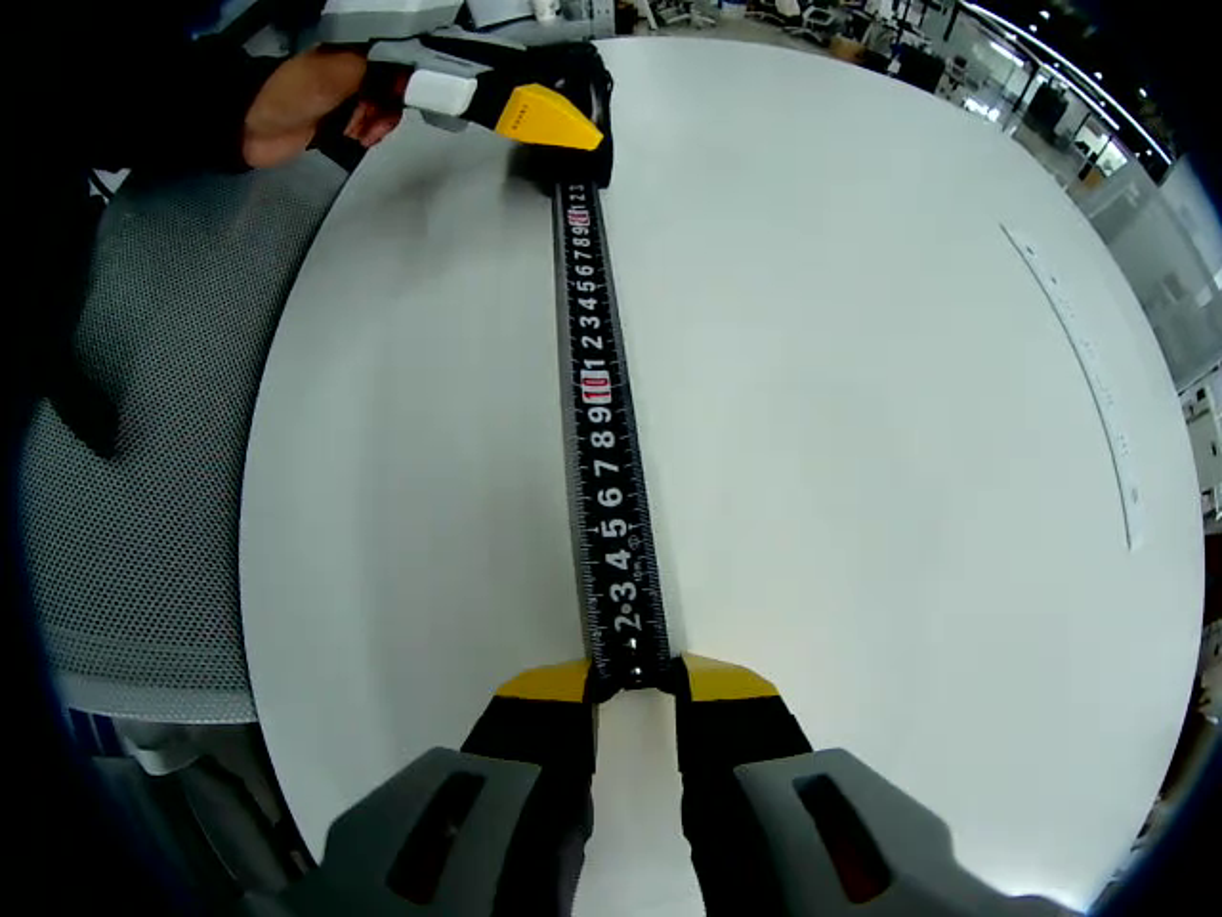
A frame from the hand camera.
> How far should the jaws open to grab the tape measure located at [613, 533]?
~0.9 inches
